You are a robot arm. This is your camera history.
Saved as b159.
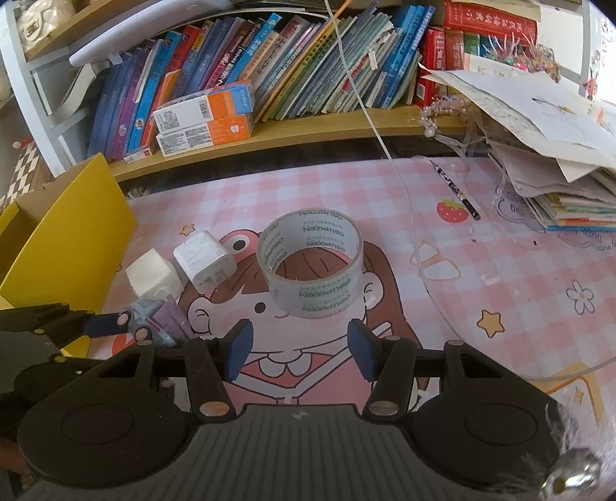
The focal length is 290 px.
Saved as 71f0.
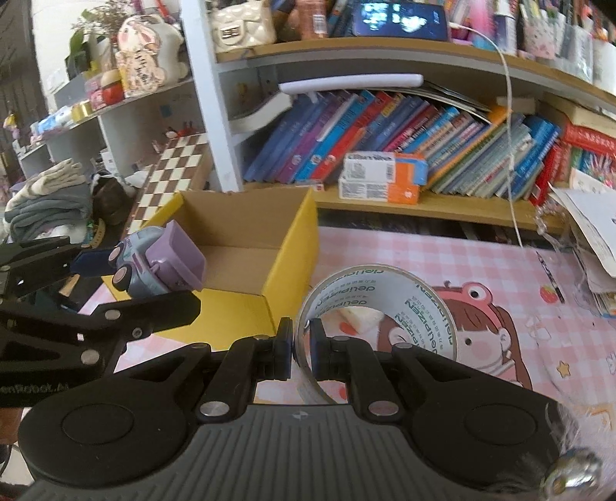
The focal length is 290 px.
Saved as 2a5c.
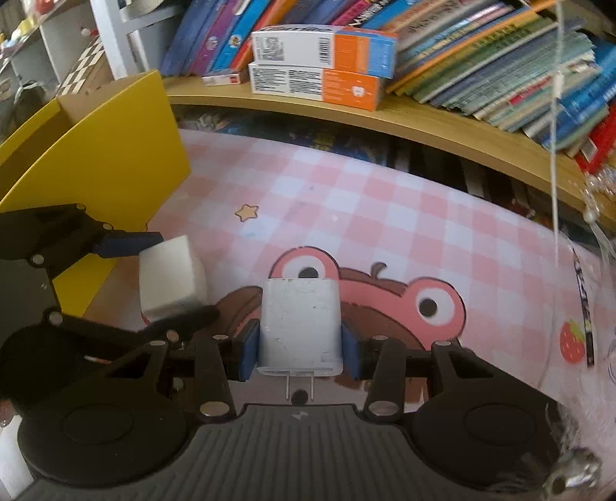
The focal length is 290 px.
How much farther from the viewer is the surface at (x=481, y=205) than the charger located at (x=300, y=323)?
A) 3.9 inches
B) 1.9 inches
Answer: A) 3.9 inches
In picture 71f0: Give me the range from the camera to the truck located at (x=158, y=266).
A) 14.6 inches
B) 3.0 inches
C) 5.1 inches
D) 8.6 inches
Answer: C) 5.1 inches
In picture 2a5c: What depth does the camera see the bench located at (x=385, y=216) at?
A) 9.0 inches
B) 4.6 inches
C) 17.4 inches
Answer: A) 9.0 inches
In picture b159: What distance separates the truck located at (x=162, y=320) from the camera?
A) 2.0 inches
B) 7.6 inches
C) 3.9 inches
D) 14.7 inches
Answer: B) 7.6 inches
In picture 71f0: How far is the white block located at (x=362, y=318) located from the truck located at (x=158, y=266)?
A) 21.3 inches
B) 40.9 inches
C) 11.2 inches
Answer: C) 11.2 inches
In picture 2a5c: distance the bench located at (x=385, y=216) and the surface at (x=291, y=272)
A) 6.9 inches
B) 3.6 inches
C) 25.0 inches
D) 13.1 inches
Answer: B) 3.6 inches
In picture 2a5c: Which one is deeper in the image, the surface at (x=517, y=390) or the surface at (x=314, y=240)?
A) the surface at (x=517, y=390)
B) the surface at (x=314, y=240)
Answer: B) the surface at (x=314, y=240)
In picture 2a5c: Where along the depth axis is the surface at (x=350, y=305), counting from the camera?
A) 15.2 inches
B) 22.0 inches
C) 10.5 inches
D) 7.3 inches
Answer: D) 7.3 inches
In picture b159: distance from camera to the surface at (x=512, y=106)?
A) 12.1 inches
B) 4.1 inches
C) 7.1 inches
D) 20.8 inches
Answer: C) 7.1 inches
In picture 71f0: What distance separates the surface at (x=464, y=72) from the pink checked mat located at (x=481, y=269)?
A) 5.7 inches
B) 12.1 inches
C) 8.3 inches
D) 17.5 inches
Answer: D) 17.5 inches
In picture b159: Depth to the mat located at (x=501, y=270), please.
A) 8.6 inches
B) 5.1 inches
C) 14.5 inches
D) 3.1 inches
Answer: A) 8.6 inches
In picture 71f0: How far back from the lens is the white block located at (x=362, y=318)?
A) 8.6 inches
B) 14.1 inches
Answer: B) 14.1 inches
